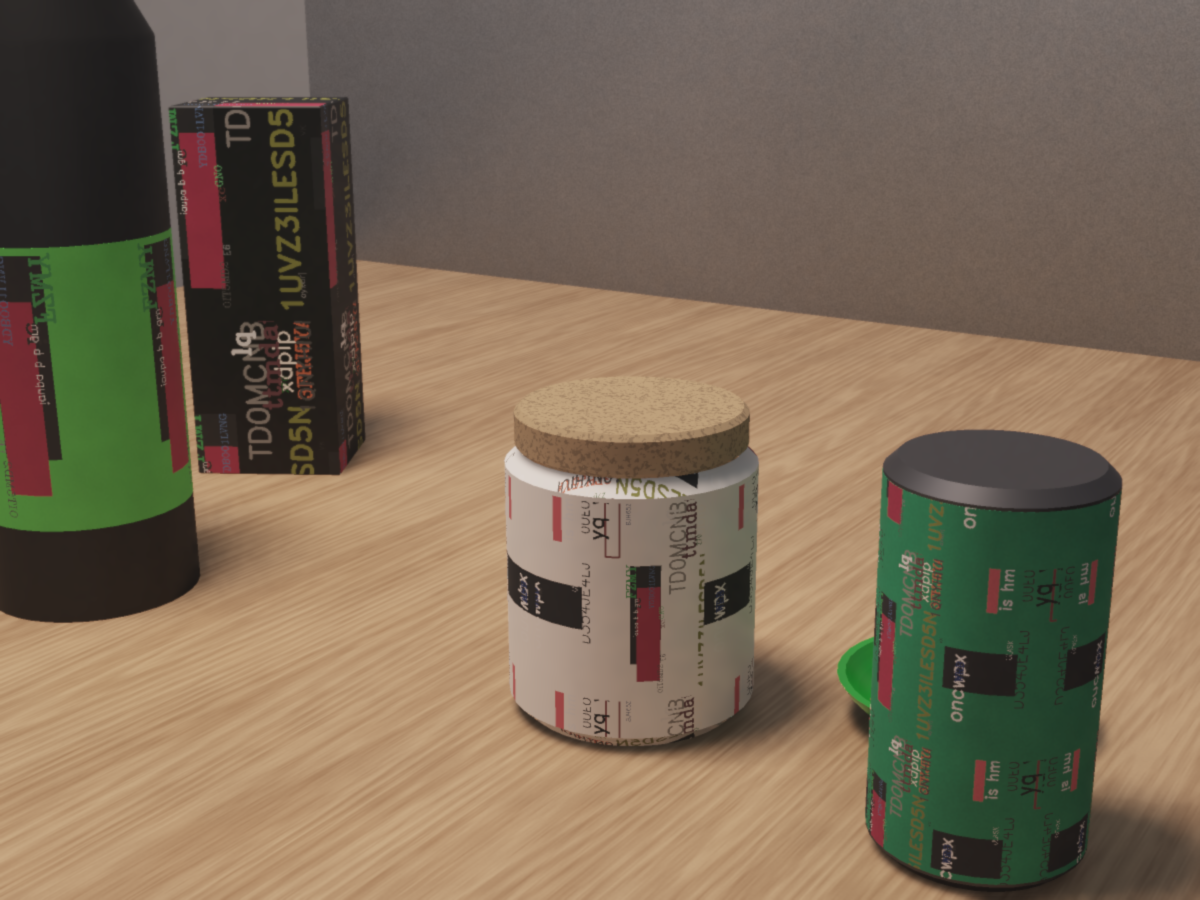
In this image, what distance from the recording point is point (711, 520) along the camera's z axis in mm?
511

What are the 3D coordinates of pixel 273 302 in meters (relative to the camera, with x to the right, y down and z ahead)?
(-0.169, -0.076, 0.802)

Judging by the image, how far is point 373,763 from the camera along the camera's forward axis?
1.711ft

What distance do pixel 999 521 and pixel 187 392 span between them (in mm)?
698

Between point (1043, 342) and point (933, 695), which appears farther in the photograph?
point (1043, 342)

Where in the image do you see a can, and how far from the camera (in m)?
[989, 655], 0.421 m

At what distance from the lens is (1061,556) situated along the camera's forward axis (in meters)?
0.41

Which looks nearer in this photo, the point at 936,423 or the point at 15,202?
the point at 15,202

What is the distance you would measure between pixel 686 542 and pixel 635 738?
0.07m

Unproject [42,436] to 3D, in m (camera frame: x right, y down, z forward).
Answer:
(-0.221, -0.005, 0.615)

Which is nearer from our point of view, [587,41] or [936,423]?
[936,423]

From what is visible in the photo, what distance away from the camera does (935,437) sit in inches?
18.04

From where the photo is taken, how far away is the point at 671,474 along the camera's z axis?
0.50 m

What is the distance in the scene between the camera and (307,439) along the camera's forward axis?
82.2cm

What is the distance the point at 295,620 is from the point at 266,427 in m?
0.21

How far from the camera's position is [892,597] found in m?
0.44

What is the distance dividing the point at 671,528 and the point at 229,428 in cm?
38.9

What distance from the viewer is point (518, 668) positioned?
0.55 metres
